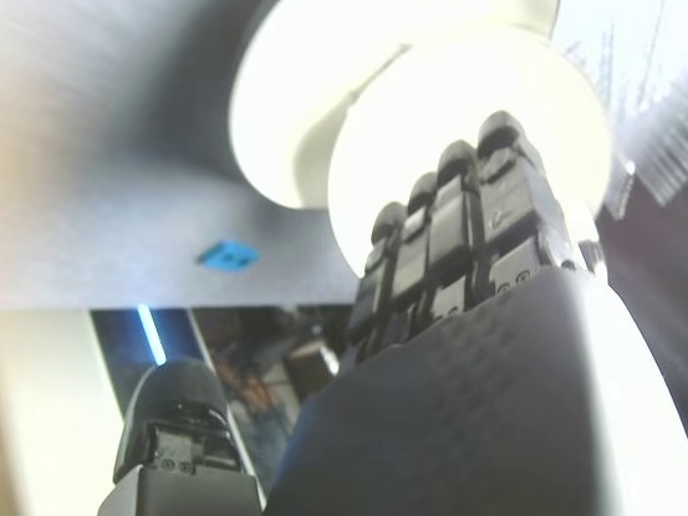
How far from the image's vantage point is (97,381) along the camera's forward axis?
52.7cm

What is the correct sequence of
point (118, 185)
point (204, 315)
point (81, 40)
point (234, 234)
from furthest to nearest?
point (204, 315) → point (234, 234) → point (118, 185) → point (81, 40)

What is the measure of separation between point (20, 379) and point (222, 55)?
1.578ft

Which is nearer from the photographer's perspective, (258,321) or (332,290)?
(332,290)

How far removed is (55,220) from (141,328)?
0.412m

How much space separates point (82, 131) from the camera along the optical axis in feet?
0.640

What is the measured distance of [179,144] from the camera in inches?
8.95

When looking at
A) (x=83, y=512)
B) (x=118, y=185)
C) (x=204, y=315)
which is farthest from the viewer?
(x=204, y=315)

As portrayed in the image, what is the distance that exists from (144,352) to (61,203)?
0.413 meters

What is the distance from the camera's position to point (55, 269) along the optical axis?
0.874 feet

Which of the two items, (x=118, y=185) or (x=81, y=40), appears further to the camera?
(x=118, y=185)

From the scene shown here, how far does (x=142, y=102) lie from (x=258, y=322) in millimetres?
1538

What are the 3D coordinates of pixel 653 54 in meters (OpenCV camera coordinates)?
(0.312, -0.207, 0.389)

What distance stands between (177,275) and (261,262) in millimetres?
77

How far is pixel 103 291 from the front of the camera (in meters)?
0.314

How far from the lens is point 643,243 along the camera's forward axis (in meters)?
0.872

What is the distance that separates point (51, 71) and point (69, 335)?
0.469 m

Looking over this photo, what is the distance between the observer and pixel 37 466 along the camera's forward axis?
1.492 ft

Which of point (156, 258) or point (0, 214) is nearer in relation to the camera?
point (0, 214)

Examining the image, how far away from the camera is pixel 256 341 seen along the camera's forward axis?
1.635m

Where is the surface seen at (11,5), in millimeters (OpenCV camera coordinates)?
(-106, -81, 142)

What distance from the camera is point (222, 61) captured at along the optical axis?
0.197 metres

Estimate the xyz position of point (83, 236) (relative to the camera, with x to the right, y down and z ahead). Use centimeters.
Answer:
(-15.0, -1.2, 25.4)
